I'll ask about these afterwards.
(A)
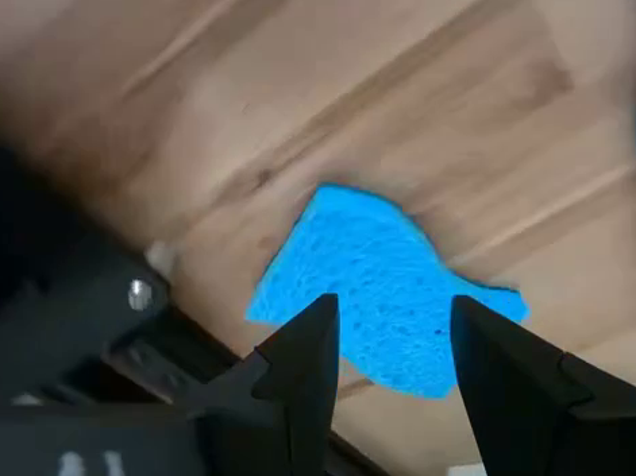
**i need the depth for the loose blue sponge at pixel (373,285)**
183 millimetres

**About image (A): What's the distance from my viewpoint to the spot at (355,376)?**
236 millimetres

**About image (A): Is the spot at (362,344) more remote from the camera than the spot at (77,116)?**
yes

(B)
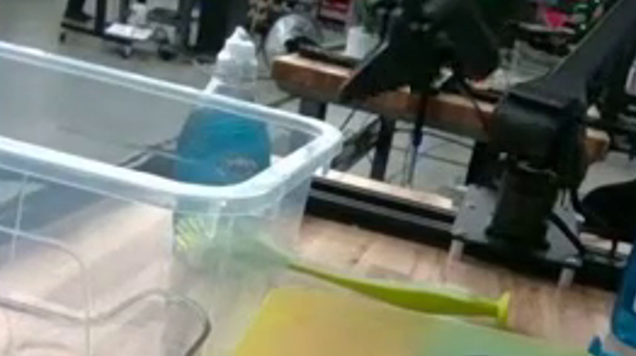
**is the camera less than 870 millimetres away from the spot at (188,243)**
yes

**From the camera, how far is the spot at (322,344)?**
443 millimetres

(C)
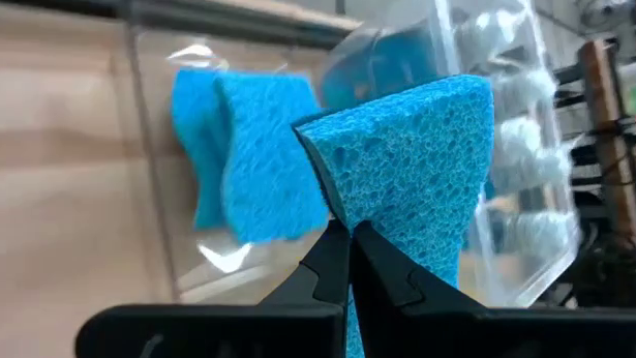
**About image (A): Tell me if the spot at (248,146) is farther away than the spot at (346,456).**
no

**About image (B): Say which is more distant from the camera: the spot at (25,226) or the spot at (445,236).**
the spot at (445,236)

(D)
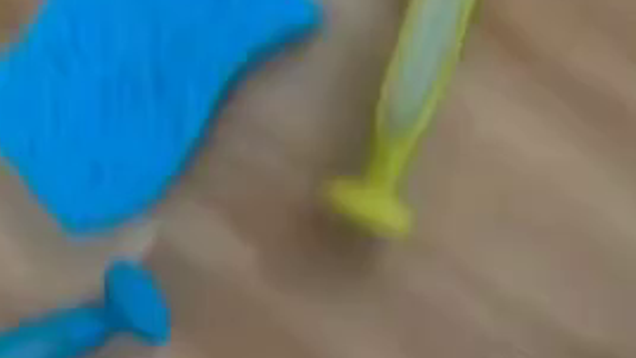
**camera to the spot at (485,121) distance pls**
241 millimetres

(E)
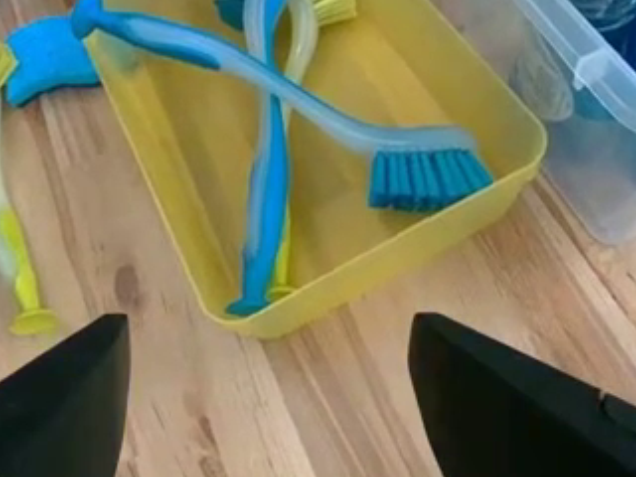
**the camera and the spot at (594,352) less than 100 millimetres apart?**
no

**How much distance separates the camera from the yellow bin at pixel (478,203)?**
326 millimetres

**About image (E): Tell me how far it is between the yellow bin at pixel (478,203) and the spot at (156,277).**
198 millimetres

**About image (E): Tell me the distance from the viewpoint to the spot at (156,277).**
401 millimetres

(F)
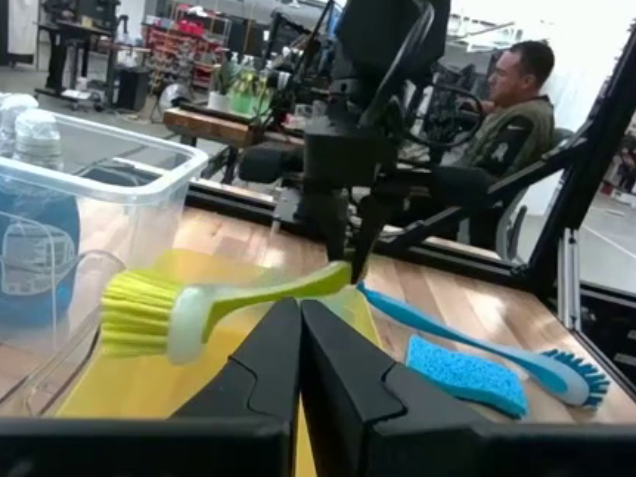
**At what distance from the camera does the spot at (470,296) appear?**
764 millimetres

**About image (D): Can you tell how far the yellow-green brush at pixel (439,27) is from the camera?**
235 millimetres

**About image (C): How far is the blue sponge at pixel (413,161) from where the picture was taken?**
101 millimetres

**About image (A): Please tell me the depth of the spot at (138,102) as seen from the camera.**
158 millimetres

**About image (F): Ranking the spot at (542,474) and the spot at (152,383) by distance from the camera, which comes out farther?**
the spot at (152,383)

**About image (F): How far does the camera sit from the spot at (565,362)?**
524 millimetres

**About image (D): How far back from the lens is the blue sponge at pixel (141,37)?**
233 millimetres

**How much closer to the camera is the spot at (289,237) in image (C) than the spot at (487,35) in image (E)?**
137 millimetres

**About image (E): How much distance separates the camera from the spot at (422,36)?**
389 millimetres

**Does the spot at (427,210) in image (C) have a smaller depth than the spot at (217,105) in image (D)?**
yes

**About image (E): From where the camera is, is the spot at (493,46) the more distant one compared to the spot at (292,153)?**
no

